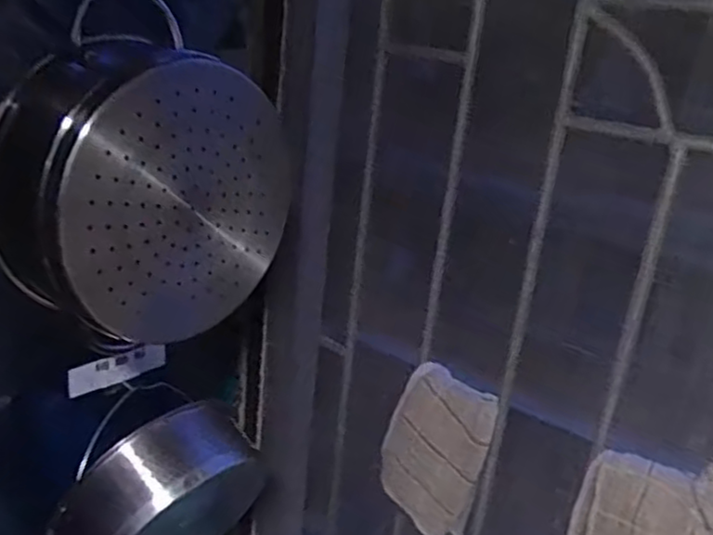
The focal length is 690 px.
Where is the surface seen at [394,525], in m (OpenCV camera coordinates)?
(0.047, 0.323, 0.863)

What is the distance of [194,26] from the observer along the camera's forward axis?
2.053ft

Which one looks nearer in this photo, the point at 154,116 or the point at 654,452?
the point at 154,116

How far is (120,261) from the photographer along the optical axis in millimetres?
515

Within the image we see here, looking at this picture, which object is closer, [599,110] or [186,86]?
[186,86]

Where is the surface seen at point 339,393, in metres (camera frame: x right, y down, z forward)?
(-0.022, 0.158, 0.867)

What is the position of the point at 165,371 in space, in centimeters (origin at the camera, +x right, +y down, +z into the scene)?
(-20.0, 10.9, 71.5)

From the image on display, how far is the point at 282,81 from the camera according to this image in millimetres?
674

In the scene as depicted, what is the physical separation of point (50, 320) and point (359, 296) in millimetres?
356

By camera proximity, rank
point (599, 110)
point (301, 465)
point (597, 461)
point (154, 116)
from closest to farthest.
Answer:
1. point (154, 116)
2. point (599, 110)
3. point (597, 461)
4. point (301, 465)

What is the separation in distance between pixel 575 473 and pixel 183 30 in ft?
1.838

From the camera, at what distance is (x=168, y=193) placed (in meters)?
0.533

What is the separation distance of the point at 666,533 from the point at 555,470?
0.123 meters

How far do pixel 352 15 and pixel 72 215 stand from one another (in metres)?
0.391

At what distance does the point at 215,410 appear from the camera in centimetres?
66.7

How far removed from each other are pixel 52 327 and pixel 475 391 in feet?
1.409

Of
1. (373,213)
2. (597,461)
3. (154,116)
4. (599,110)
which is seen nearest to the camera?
(154,116)

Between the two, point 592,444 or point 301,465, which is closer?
point 592,444

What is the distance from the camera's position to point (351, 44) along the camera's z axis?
73.1 centimetres

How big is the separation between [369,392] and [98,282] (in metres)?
0.422

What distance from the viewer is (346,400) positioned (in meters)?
0.866

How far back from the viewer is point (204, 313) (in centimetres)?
60.4

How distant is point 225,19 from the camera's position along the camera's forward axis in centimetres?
64.8
